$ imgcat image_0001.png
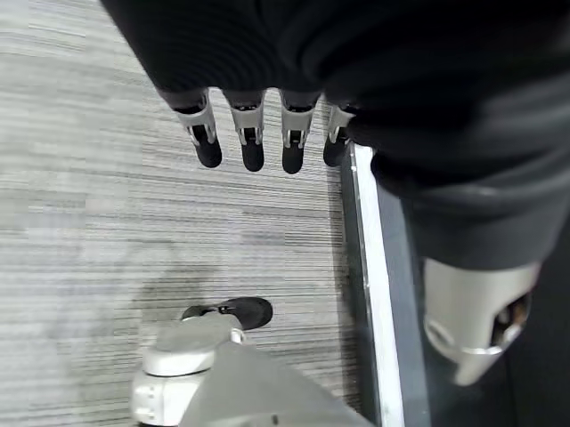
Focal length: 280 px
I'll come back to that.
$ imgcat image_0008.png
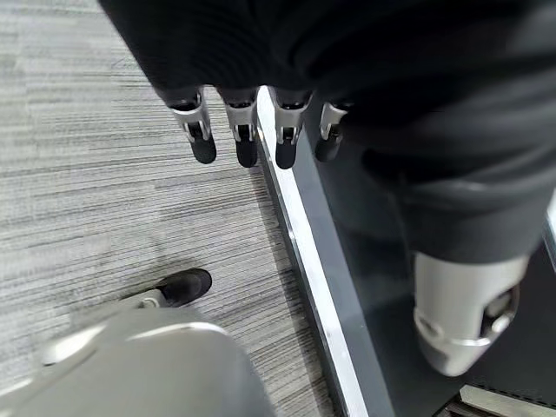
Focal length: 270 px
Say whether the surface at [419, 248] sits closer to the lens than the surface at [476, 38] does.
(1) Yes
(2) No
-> 2
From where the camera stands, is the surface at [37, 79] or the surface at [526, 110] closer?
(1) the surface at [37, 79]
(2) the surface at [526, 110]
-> 2
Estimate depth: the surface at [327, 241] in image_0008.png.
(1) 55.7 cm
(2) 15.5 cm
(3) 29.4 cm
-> 1
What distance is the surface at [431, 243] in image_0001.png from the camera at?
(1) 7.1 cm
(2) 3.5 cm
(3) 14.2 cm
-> 1
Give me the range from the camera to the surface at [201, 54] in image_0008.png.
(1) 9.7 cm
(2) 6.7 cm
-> 2
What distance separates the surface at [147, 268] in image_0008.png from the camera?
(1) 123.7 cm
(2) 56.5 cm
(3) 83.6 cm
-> 2
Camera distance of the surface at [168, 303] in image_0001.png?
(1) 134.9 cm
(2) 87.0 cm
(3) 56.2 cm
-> 3
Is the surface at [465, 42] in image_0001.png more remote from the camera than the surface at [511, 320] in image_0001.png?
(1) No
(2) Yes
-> 1
